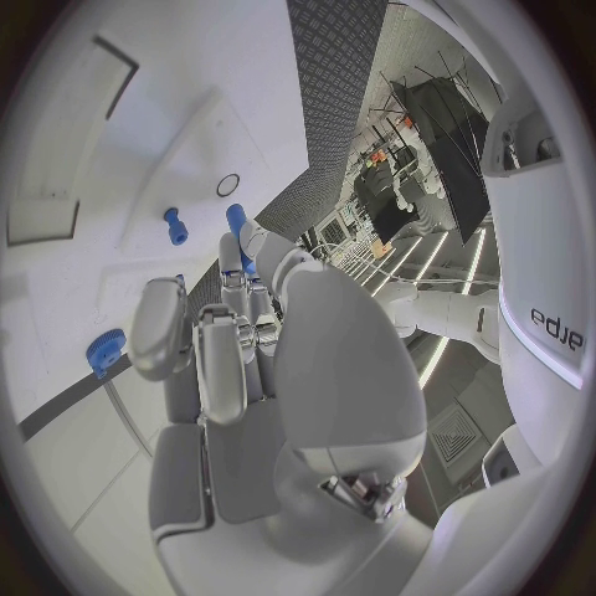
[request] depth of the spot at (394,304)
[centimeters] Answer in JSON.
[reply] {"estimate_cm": 38.0}
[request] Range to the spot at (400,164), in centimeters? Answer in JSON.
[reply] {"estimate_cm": 149.8}
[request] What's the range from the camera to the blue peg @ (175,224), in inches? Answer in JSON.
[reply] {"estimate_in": 3.9}
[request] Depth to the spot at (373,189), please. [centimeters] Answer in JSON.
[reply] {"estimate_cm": 146.1}
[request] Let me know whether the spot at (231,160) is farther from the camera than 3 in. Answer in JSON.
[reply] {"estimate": true}
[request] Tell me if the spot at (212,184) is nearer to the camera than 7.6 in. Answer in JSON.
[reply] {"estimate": true}
